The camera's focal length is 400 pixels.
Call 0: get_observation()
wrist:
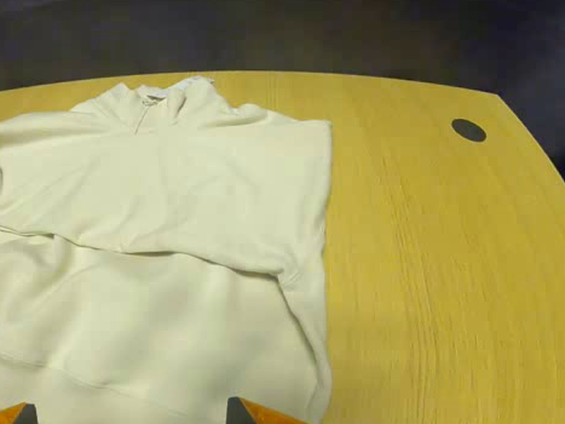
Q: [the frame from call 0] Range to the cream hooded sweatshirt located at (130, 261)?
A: The cream hooded sweatshirt located at (130, 261) sits about 317 mm away.
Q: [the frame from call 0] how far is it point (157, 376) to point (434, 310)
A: I get 241 mm.
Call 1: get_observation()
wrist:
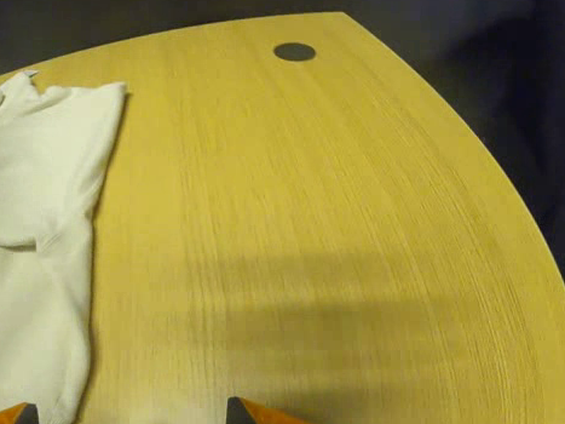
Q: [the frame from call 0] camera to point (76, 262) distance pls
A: The camera is 319 mm from point (76, 262).
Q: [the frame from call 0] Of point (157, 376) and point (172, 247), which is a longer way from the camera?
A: The more distant is point (172, 247).
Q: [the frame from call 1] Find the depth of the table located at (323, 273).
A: Roughly 283 mm.
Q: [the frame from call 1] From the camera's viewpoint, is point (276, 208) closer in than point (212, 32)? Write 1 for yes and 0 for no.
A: 1
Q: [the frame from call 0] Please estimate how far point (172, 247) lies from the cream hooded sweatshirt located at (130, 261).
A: ~40 mm
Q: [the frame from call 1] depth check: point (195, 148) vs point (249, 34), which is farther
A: Point (249, 34) is further away.
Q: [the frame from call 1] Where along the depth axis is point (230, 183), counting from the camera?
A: It's about 336 mm away.
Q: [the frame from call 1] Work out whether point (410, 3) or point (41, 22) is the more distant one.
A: Point (410, 3) is further.
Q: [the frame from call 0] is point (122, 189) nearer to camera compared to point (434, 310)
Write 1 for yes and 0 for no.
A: 0
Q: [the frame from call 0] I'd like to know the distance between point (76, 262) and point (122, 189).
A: Around 112 mm, point to point.
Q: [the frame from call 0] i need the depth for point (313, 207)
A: It's roughly 377 mm from the lens.
